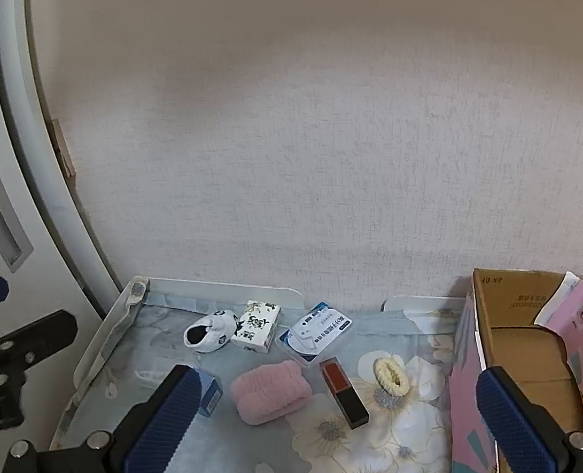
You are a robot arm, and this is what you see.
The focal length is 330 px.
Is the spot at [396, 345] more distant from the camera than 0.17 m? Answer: Yes
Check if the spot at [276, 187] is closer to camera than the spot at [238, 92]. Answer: No
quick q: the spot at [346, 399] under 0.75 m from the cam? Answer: Yes
